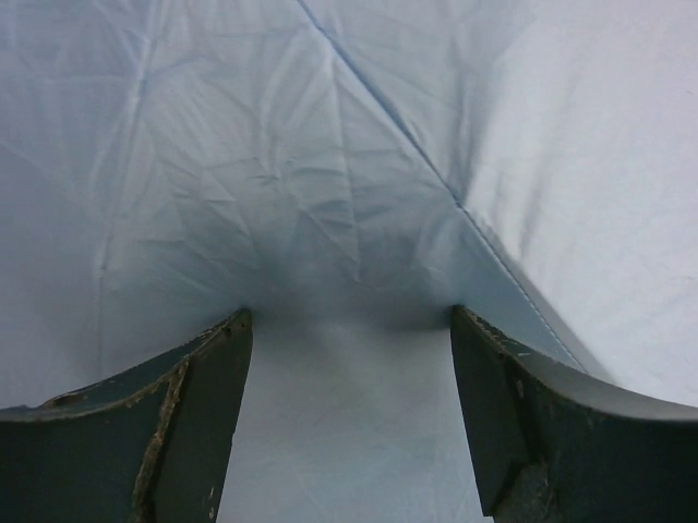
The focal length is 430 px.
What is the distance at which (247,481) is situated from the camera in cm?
16.4

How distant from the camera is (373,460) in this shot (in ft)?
0.533

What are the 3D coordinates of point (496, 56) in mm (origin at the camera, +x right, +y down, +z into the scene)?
(42, -61, 126)

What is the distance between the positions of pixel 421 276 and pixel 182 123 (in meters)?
0.090

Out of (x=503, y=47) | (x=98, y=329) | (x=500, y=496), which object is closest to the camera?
(x=500, y=496)

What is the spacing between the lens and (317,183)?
0.135 metres

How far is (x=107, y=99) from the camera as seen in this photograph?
0.130m

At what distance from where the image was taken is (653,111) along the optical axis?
5.24 inches

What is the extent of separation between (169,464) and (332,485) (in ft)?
0.321

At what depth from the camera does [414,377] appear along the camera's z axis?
6.16 inches

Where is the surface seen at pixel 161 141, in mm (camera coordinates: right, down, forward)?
(-61, -38, 133)

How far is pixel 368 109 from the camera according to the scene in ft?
0.423

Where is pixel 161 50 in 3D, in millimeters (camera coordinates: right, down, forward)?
(-58, -64, 127)

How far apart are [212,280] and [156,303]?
22 millimetres

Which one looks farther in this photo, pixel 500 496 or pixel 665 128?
pixel 665 128

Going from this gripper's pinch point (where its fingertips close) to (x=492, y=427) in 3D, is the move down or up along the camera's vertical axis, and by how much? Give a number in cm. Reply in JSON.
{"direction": "down", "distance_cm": 2.1}

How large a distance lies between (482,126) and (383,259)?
0.052 metres

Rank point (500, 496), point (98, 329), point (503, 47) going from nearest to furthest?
1. point (500, 496)
2. point (503, 47)
3. point (98, 329)

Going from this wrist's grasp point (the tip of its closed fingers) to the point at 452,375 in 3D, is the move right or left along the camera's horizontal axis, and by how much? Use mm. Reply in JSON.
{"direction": "right", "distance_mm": 37}

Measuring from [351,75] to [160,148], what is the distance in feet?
0.209

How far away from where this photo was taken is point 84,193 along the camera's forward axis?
5.39 inches

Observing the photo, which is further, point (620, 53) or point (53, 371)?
point (53, 371)

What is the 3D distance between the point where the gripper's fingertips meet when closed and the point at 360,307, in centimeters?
0.5

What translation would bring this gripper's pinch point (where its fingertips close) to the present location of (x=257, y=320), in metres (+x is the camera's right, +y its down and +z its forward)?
(-0.032, 0.001, 0.002)

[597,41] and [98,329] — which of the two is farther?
[98,329]

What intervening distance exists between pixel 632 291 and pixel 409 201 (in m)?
0.084

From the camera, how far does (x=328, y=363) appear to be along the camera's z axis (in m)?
0.154
